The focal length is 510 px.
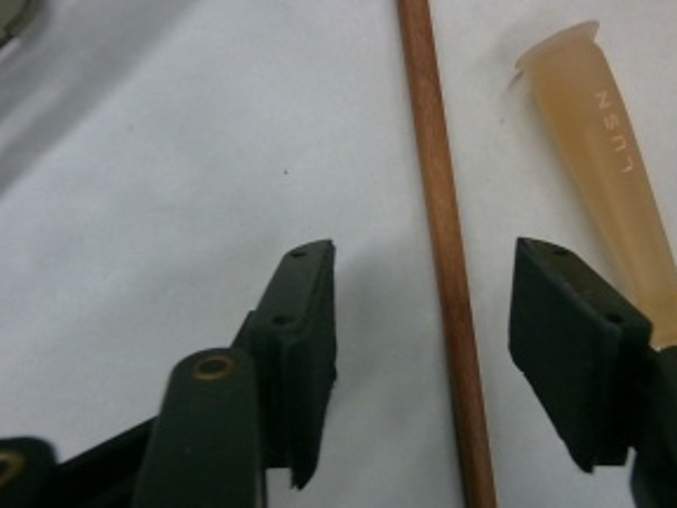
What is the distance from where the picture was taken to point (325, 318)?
0.283 ft

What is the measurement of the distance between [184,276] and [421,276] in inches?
2.25

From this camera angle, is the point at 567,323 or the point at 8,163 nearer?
the point at 567,323

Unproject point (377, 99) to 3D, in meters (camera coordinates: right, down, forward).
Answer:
(0.010, -0.039, 0.129)

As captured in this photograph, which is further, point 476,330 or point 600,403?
point 476,330

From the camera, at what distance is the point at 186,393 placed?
0.209 ft

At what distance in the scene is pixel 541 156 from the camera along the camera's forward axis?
128 millimetres

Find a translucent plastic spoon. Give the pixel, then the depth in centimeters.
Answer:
[617, 175], 11.4 centimeters

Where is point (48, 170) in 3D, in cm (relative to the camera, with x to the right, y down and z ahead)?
(-6.8, -2.0, 12.6)

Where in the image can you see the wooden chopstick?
[438, 198]

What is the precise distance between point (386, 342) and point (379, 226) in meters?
0.028

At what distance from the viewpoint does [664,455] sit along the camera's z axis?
0.058 m

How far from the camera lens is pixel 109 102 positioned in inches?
5.04

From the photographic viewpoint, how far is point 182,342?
124 mm

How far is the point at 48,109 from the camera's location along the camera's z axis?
128mm

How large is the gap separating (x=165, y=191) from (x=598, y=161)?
10.4 cm

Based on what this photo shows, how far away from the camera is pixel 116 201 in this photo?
126 millimetres

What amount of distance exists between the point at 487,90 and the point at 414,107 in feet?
0.066
